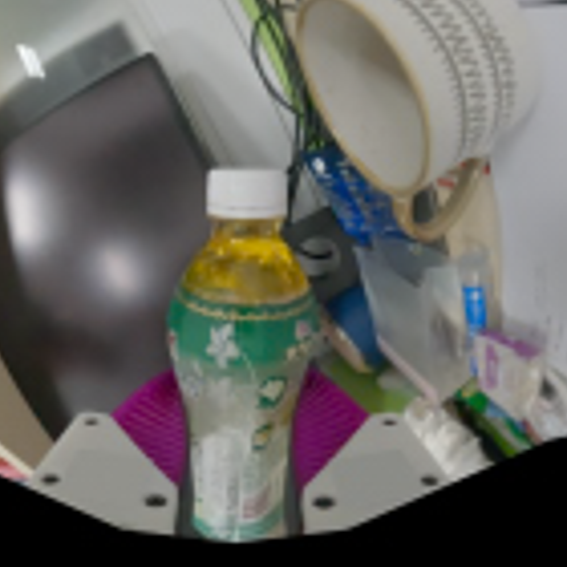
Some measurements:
<question>Depth of the spot at pixel (66, 123) from the viewer? Report lengths in centimeters. Leave out the unit.</question>
<answer>27.6</answer>
<question>camera to the spot at pixel (54, 87) distance pls
Report lengths in centimeters. Leave out the unit.</question>
<answer>31.6</answer>
<question>Work out whether the spot at pixel (346, 492) or the spot at pixel (419, 309) is the more distant one.</question>
<answer>spot at pixel (419, 309)</answer>
<question>Judging by depth only, is the spot at pixel (289, 50) nearer to the viewer than the spot at pixel (423, 18)?</question>
<answer>no</answer>
